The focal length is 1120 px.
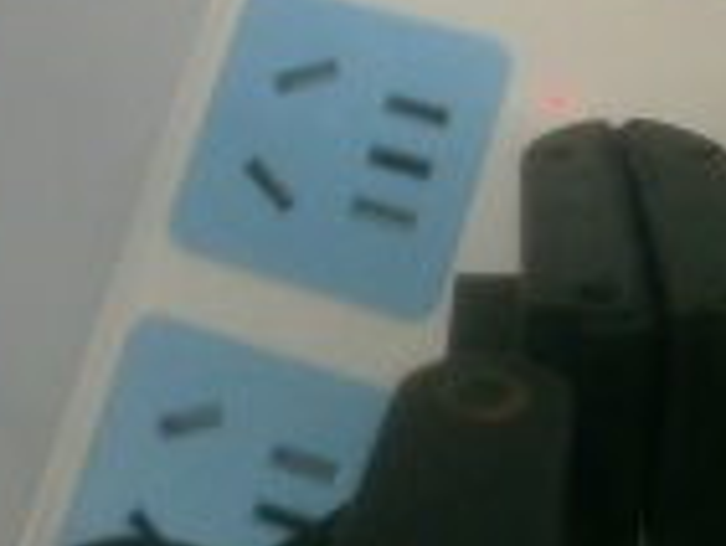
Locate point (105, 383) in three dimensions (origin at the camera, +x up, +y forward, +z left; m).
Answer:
(-0.012, 0.137, 0.029)

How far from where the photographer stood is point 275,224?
0.134 m

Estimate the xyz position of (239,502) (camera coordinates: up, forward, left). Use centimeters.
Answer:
(-2.5, 13.3, 1.3)

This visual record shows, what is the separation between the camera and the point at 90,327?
0.169 m

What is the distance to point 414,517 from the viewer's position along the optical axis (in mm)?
63

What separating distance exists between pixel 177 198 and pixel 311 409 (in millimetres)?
30

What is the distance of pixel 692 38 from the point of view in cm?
12.5

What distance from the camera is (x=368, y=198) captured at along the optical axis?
0.132 m

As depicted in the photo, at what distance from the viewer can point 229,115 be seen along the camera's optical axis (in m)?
0.137

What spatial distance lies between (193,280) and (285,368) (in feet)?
0.050

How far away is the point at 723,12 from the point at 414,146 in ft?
0.130

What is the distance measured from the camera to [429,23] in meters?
0.132

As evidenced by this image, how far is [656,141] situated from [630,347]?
0.137 feet

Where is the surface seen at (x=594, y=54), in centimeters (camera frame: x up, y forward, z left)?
(2.6, 12.7, -2.7)

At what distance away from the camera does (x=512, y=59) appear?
12.9 cm

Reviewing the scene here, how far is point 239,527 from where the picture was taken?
0.434 feet
